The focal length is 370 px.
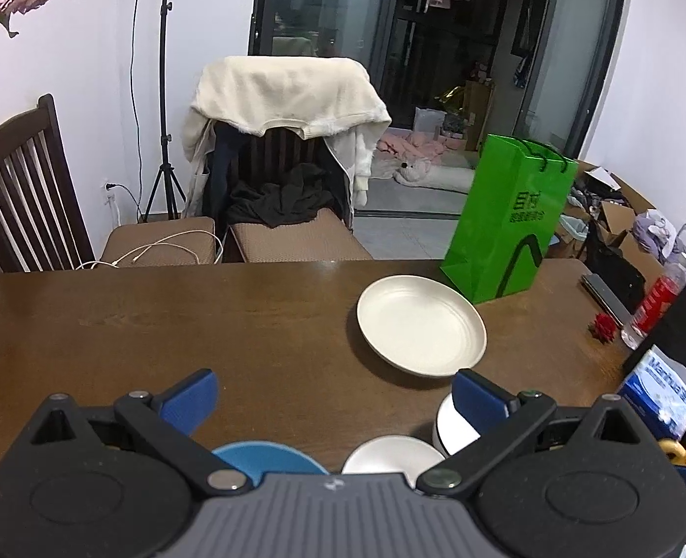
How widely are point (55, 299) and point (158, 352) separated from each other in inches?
9.07

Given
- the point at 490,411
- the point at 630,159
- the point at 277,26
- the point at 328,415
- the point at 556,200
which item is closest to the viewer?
the point at 490,411

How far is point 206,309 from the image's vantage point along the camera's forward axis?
0.510 metres

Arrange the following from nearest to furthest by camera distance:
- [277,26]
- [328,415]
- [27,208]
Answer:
[328,415] < [27,208] < [277,26]

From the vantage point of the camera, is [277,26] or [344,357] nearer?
[344,357]

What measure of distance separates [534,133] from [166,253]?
2.355 metres

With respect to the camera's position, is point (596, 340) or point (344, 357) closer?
point (344, 357)

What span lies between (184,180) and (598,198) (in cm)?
259.0

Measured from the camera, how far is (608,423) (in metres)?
0.076

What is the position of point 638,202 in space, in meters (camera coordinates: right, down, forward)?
(2.185, -0.571, 2.033)

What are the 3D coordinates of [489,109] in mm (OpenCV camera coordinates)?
(1551, -1782, 3387)

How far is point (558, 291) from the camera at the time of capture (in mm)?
684

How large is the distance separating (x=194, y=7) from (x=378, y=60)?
951 mm

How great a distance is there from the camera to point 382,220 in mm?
2295

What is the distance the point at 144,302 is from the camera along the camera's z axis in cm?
49.7

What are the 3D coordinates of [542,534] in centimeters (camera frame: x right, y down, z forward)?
(3.1, 3.9, 4.1)

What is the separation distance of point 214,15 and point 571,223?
2.314 meters

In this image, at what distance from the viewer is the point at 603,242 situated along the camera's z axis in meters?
1.226

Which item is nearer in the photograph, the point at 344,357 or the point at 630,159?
the point at 344,357

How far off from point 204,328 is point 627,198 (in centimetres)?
294.5

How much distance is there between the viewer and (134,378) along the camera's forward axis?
0.399 meters

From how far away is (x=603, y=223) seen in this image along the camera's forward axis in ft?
6.498

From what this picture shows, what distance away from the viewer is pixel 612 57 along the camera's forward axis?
172.1cm
